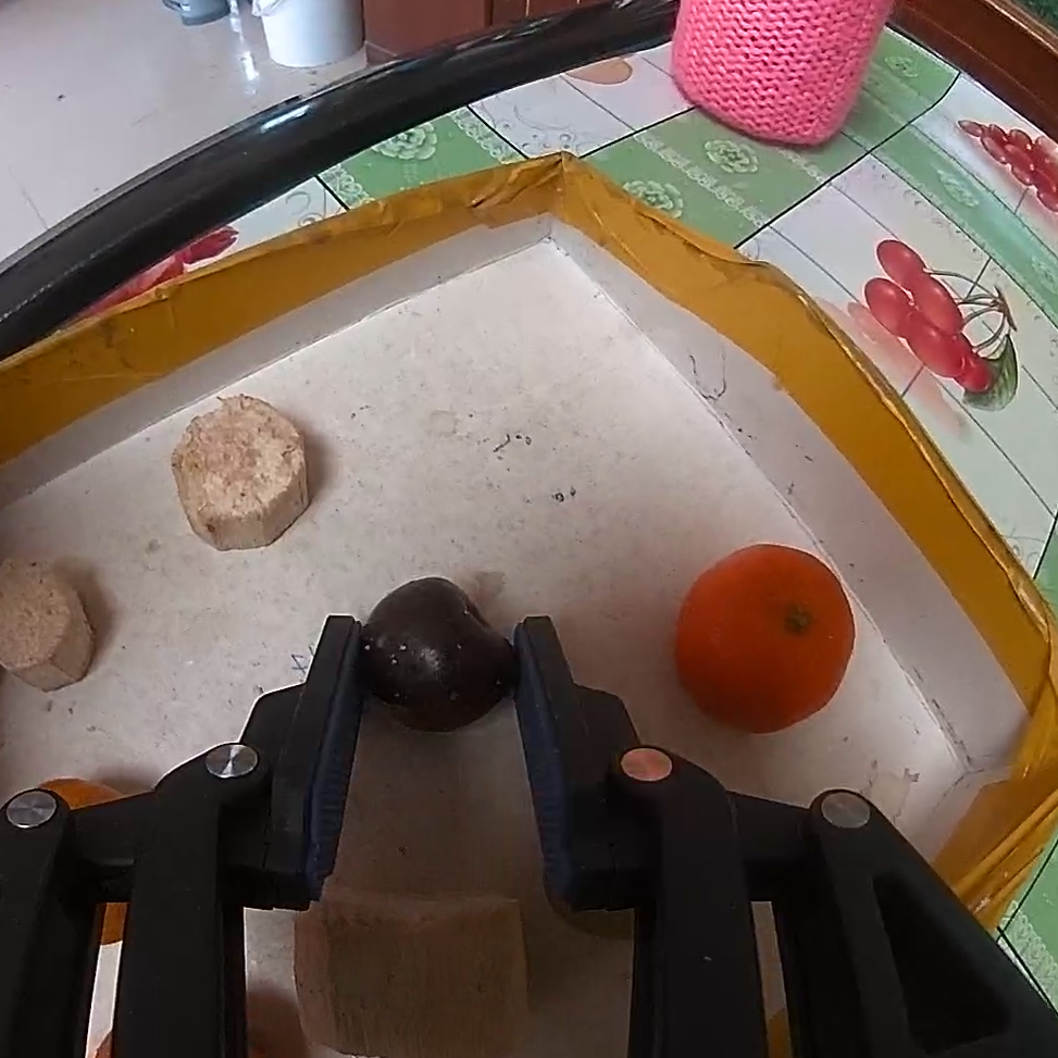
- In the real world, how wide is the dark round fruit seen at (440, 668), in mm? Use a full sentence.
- From the image, the width of the dark round fruit seen at (440, 668) is estimated at 27 mm.
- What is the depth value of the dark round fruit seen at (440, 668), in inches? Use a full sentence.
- The dark round fruit seen at (440, 668) has a depth from the camera of 4.3 in.
